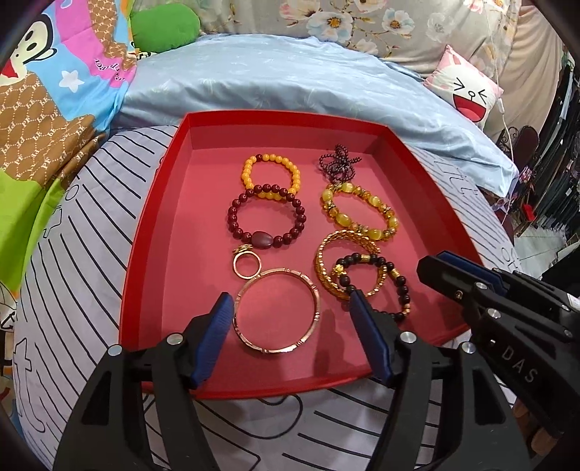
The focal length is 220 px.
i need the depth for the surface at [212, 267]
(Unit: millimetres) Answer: Around 154 millimetres.
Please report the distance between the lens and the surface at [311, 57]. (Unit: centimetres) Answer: Around 54.0 centimetres.
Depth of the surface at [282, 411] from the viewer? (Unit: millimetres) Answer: Around 105 millimetres.
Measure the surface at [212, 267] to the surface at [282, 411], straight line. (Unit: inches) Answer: Around 4.3 inches.
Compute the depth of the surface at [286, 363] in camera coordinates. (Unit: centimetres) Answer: Around 12.3 centimetres.
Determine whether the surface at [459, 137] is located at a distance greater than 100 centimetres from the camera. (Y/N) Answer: N.
